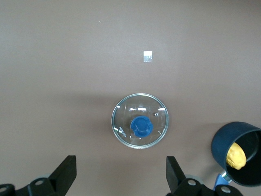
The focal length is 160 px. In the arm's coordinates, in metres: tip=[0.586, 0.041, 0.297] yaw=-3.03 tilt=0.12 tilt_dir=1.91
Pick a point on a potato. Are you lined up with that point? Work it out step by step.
Potato: at (235, 155)
Spot straight below the gripper: (125, 100)
Offset right in the picture ≈ 0.317 m
Offset up in the picture ≈ -0.161 m
Picture right, in the arm's axes = (cos(yaw), sin(yaw)) = (cos(-3.03), sin(-3.03)) = (-0.994, -0.111)
Picture up, in the arm's axes = (-sin(yaw), cos(yaw)) = (0.111, -0.994)
Move = offset right * picture right + offset up * picture up = 0.317 * (-0.994, -0.111) + (-0.161) * (0.111, -0.994) = (-0.333, 0.125) m
New position = tip + move = (0.586, 0.041) + (-0.333, 0.125) = (0.253, 0.166) m
Distance to move = sqrt((-0.333)^2 + 0.125^2) = 0.356 m
Lined up (within 0.02 m)? 0.356 >= 0.02, so no
